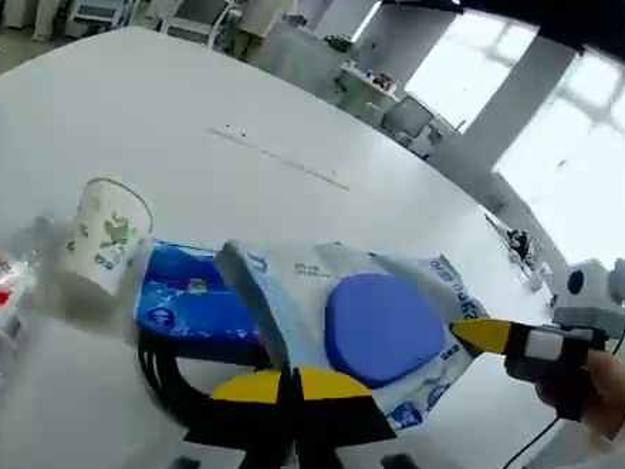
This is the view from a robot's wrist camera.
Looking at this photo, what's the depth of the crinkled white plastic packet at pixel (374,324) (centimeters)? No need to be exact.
Maybe 17 cm.

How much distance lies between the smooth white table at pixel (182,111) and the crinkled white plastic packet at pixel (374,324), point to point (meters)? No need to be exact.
Best guess: 0.48 m.

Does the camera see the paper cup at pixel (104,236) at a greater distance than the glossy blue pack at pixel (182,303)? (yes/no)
No.

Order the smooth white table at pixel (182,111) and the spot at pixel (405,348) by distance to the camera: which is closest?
The spot at pixel (405,348) is closer to the camera.

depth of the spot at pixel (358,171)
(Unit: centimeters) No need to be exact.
69 cm or so.

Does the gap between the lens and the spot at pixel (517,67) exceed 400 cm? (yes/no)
No.

